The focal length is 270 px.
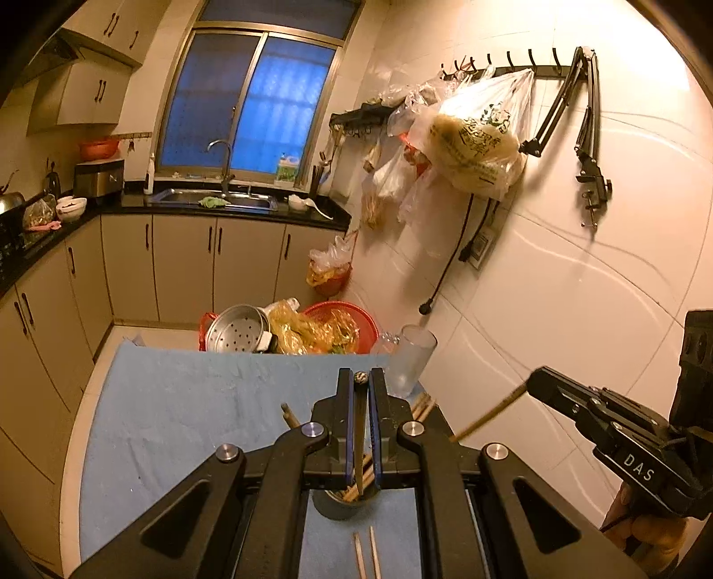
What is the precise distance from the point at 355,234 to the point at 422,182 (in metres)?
0.724

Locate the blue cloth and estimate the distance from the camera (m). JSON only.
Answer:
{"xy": [178, 423], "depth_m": 0.353}

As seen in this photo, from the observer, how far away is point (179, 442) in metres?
0.325

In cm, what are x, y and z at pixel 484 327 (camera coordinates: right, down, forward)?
(30.6, 5.1, 60.6)

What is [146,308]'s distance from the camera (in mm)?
1280

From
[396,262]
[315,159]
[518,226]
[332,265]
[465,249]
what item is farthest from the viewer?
[315,159]

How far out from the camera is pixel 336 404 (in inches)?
3.77

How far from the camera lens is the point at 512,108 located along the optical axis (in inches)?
15.47

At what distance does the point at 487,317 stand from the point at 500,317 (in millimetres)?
38

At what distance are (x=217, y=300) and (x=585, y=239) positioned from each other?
162.1 centimetres

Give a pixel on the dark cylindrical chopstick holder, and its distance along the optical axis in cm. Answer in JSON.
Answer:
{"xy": [342, 503], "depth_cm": 26.1}

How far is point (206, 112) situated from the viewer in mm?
1298

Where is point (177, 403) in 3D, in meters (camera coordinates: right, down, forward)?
(-0.314, 0.171, 0.383)

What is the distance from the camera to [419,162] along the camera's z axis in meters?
0.687

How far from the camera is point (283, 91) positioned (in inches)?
55.80

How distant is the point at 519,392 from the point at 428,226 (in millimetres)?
592

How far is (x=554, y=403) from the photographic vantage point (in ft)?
0.406

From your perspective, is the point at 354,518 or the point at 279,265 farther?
the point at 279,265

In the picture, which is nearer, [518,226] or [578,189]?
[578,189]
